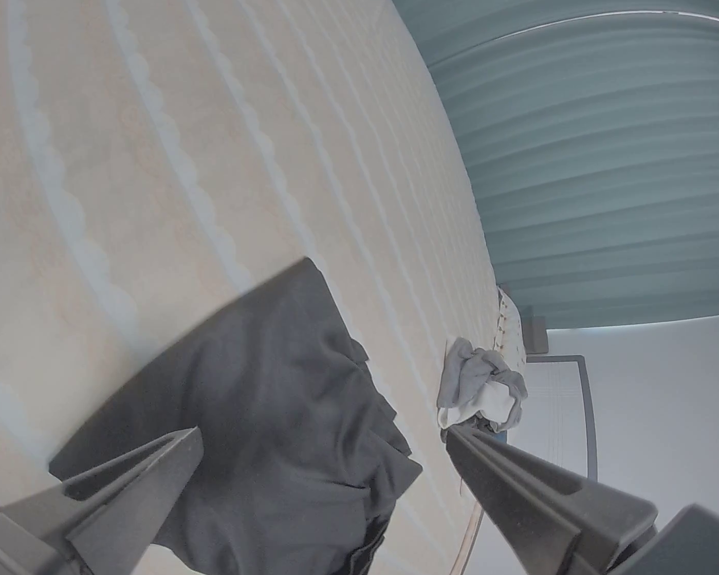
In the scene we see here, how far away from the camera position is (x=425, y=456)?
395 millimetres

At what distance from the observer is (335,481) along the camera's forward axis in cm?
18.8

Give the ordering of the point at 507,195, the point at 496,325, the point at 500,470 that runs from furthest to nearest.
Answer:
the point at 507,195 > the point at 496,325 > the point at 500,470

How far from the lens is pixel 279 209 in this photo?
206 millimetres

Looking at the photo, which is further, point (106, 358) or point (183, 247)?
point (183, 247)

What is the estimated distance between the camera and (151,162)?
12.3cm

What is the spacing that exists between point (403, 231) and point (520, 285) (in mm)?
1524

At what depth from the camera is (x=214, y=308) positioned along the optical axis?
15.1 centimetres

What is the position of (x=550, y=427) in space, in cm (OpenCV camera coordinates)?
(86.9, 60.0, 97.6)

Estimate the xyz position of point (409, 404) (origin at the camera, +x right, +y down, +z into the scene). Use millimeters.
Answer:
(74, 163, 357)

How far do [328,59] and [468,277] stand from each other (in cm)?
64.4

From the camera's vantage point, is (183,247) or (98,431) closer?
(98,431)

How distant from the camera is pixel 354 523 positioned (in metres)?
0.193

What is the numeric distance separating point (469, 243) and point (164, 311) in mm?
885

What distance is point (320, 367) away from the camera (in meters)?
0.188

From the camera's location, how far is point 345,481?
0.641ft

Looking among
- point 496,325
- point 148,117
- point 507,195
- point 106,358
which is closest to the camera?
point 106,358

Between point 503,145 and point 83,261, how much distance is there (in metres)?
1.651

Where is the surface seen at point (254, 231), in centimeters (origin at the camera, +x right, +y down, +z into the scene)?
(-7.6, -4.2, 18.3)

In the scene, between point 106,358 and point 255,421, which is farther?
point 255,421

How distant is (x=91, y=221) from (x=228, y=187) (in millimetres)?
94

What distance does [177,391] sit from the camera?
0.114m

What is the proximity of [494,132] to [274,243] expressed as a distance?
1525 mm
